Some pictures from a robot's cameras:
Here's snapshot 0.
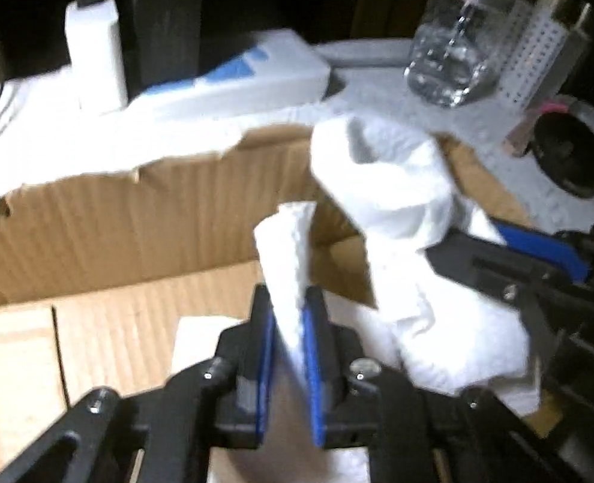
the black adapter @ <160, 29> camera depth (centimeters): 17.0
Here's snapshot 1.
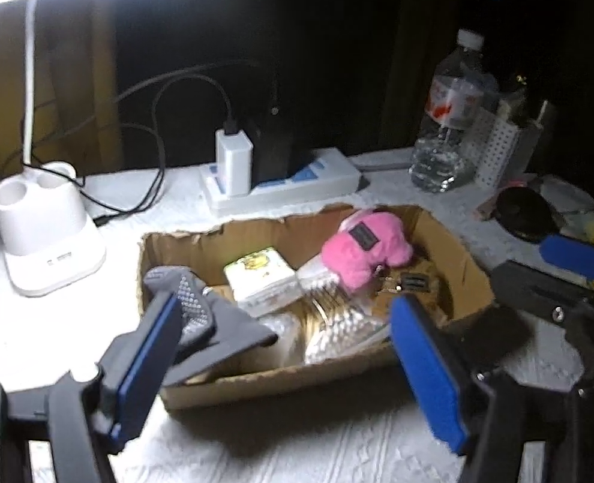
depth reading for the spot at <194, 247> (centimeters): 28.6
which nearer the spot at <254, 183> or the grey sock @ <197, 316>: grey sock @ <197, 316>
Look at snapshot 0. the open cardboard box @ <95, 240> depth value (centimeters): 12.5
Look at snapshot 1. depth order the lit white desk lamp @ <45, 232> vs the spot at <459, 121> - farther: spot at <459, 121>
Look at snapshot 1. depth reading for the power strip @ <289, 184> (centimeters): 41.3
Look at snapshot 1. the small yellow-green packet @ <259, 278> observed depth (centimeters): 26.2
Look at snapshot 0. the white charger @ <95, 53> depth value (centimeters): 15.0
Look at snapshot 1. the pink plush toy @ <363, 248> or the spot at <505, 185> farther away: spot at <505, 185>
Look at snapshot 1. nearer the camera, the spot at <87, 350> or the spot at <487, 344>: spot at <87, 350>
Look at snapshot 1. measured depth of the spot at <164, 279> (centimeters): 23.9
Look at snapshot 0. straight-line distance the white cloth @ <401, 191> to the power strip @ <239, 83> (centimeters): 15.3
